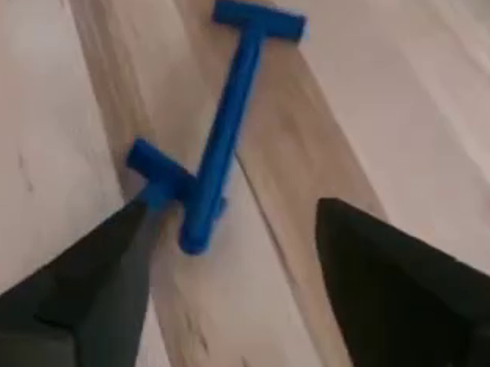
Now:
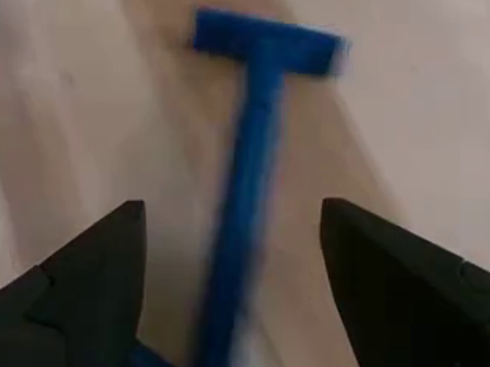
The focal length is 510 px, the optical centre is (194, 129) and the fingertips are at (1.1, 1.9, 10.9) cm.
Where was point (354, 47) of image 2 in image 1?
[310, 22]
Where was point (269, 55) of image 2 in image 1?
[256, 24]
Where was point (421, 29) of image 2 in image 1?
[356, 16]
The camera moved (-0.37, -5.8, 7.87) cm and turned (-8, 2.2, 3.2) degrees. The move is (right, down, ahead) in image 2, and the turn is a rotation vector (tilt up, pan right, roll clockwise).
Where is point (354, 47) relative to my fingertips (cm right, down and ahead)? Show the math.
Same point in image 1: (310, 22)
Lens distortion: small
Corrected for the turn = (310, 22) rotated by (8, -2.2, -3.2) degrees = (286, -60)
Parallax in y = -60 - 47 = -107 px
Pixels from centre = -60 - 129 = -189 px
Depth = (focal length × move down - pixels from centre × move ahead) / parallax = (510 × (-5.8) - (-189) × 7.87) / (-107) = (-2958 - (-1487.43)) / (-107) = -1470.57 / (-107) = 13.7 cm
Right of the camera = (x - centre x) × depth / focal length = (354 - 194) × 13.7 / 510 = 4.3 cm
Down from the camera = (y - centre y) × depth / focal length = (47 - 129) × 13.7 / 510 = -2.2 cm
From the fingertips = (right, down, depth) - fingertips = (4.3, -2.2, 13.7) - (1.1, 1.9, 10.9) = (3.2, -4.1, 2.8) cm
Would closing now pinch that exact spot? no
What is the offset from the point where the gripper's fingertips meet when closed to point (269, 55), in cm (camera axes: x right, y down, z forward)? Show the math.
Same point in image 1: (256, 24)
Lens distortion: small
Corrected for the turn = (256, 24) rotated by (8, -2.2, -3.2) degrees = (230, -55)
Parallax in y = -55 - 55 = -110 px
Pixels from centre = -55 - 129 = -184 px
Depth = (focal length × move down - pixels from centre × move ahead) / parallax = (510 × (-5.8) - (-184) × 7.87) / (-110) = (-2958 - (-1448.08)) / (-110) = -1509.92 / (-110) = 13.7 cm
Right of the camera = (x - centre x) × depth / focal length = (269 - 194) × 13.7 / 510 = 2.0 cm
Down from the camera = (y - centre y) × depth / focal length = (55 - 129) × 13.7 / 510 = -2.0 cm
From the fingertips = (right, down, depth) - fingertips = (2.0, -2.0, 13.7) - (1.1, 1.9, 10.9) = (0.9, -3.9, 2.8) cm
Would closing now pinch that exact spot? no
